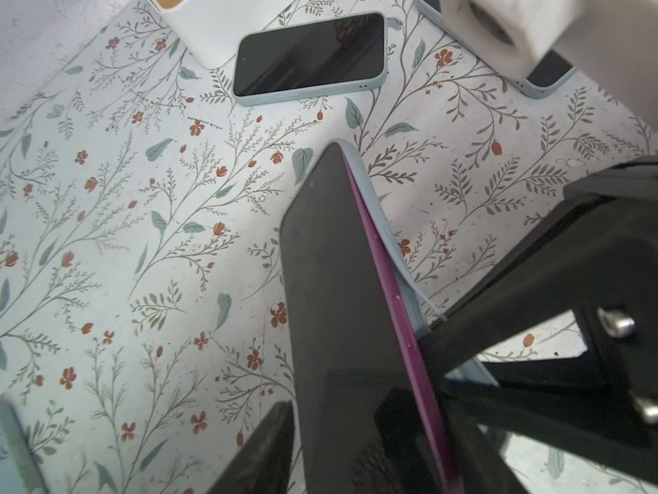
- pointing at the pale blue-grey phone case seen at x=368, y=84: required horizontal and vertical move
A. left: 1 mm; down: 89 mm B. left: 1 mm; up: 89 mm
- B
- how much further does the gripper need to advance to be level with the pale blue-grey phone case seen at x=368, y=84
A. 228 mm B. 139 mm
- A
